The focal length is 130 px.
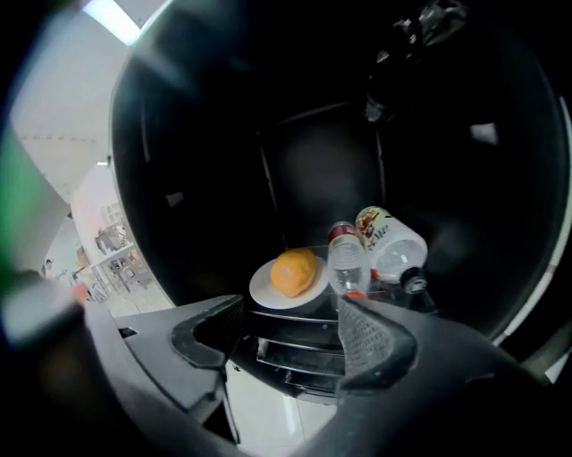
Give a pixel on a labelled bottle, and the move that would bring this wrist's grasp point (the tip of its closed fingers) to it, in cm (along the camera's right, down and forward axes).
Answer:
(391, 241), offset (14.3, -3.9, 4.5)

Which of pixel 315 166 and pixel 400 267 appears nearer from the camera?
pixel 400 267

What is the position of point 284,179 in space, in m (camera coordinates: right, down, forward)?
(-0.009, -0.135, 0.345)

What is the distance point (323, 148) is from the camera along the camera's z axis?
0.932 feet

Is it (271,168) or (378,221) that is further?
(271,168)

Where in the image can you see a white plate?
[264,293]

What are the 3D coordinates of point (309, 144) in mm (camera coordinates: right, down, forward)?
(51, -207, 289)

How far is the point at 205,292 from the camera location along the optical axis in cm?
18.0

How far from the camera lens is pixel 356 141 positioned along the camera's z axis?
0.827ft

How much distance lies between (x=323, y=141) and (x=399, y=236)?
26.0 cm

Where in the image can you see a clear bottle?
[346, 260]

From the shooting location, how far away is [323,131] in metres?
0.267

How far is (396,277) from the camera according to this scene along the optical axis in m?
0.151

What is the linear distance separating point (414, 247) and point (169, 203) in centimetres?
32.4

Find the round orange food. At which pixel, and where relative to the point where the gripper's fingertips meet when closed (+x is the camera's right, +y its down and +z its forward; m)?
(292,270), offset (0.014, 0.006, 0.087)

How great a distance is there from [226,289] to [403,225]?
314 millimetres

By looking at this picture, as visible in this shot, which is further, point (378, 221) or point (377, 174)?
point (377, 174)

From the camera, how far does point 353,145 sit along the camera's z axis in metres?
0.259

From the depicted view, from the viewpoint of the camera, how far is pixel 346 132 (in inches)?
9.88

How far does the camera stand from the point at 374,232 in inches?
7.75

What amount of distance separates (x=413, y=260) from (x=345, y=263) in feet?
0.322

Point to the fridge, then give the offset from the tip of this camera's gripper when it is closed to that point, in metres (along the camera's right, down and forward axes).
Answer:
(322, 170), offset (0.089, -0.199, 0.198)
